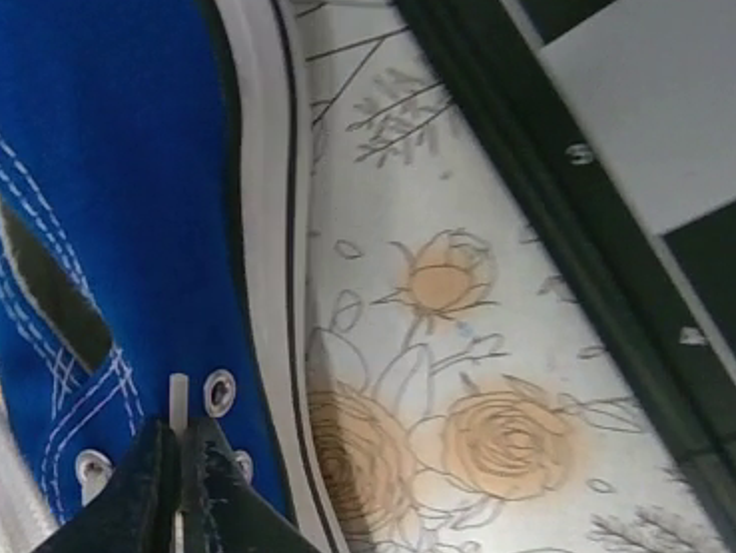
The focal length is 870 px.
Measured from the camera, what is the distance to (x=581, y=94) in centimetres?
14.9

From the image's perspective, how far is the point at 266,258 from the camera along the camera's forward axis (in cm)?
16.5

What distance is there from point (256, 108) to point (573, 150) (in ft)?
0.18

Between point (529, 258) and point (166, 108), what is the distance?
3.08 inches

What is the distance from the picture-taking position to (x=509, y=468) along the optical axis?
0.20 meters

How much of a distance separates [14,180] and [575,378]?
0.383 ft

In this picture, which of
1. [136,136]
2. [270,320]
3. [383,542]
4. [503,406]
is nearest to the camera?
[136,136]

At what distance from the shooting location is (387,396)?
0.20 meters

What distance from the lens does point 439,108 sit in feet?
0.58

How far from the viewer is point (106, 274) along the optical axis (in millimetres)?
139

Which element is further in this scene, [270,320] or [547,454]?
[547,454]

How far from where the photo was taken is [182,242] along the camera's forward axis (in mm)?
147

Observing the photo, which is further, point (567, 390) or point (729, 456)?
point (567, 390)

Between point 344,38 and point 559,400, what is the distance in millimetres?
86

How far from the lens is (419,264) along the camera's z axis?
18.8cm

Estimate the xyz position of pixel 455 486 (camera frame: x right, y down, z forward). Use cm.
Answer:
(1.9, 4.8, 20.1)

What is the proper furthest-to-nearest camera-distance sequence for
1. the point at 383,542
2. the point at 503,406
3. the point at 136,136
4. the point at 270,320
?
the point at 383,542 > the point at 503,406 > the point at 270,320 > the point at 136,136

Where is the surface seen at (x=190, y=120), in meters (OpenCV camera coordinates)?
(-0.031, -0.027, 0.149)

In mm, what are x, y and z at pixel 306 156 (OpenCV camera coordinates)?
(-13, -24, 176)

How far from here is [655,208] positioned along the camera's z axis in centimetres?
15.1

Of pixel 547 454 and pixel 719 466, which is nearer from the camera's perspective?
pixel 719 466

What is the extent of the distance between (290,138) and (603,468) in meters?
0.09

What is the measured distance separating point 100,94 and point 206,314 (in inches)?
1.64
